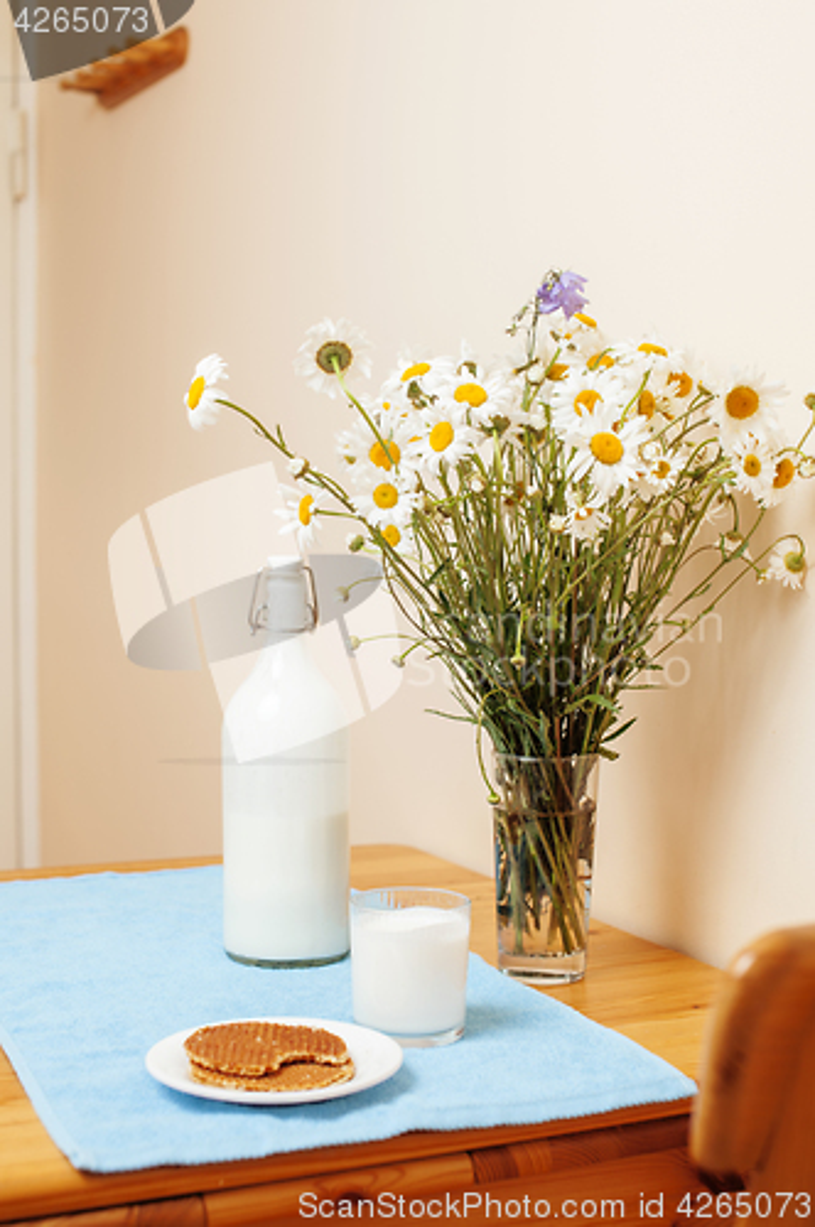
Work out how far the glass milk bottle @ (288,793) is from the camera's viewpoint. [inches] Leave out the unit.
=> 54.6
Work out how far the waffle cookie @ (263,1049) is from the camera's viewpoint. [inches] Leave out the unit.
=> 44.8
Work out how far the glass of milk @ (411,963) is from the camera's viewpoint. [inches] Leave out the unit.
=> 47.7
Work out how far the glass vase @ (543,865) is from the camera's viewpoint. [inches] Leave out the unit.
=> 52.7
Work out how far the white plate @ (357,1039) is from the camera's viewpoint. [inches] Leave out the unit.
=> 46.6
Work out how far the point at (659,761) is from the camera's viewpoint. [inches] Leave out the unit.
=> 60.4
